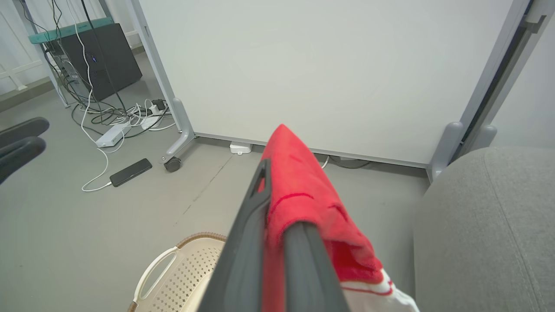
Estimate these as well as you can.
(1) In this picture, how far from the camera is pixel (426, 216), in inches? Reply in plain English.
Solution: From the lens, pixel (426, 216) is about 15.6 inches away.
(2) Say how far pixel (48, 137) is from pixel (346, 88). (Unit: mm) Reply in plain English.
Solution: Measured in 3D, the distance from pixel (48, 137) to pixel (346, 88) is 1702 millimeters.
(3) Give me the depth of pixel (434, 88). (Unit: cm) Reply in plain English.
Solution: Pixel (434, 88) lies at roughly 52.6 centimeters from the camera.
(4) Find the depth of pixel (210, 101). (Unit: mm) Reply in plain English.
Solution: From the viewpoint of this photo, pixel (210, 101) is 802 millimeters away.
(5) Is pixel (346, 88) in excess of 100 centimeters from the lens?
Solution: Nope.
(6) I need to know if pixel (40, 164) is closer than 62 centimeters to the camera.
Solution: Nope.
